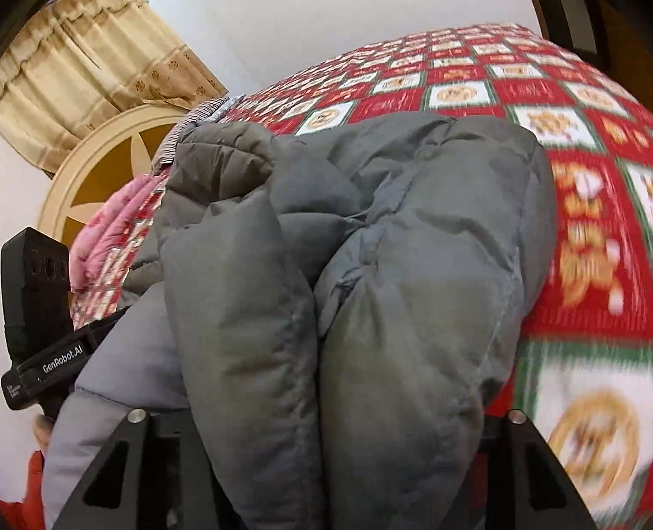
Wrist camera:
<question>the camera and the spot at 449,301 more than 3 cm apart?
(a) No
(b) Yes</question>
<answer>(b)</answer>
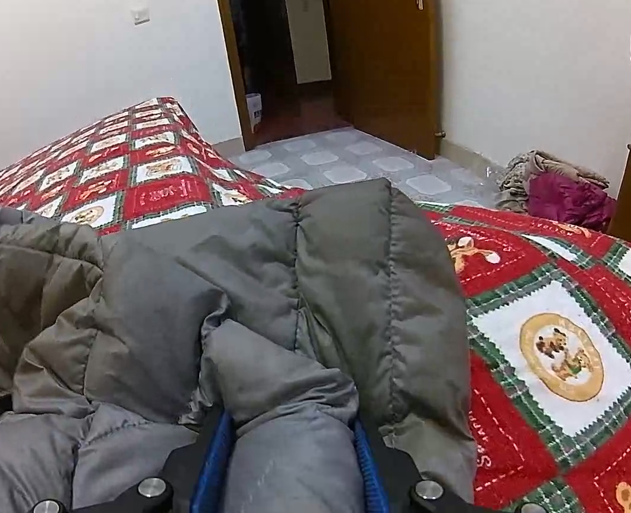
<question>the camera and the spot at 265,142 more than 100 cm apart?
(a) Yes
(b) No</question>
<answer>(a)</answer>
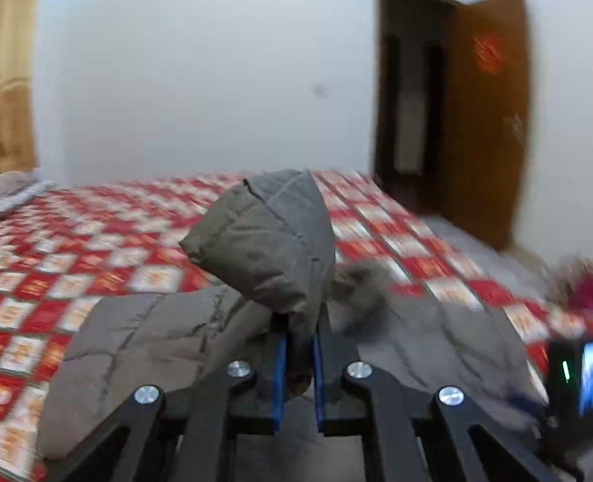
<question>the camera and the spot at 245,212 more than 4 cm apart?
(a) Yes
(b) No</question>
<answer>(a)</answer>
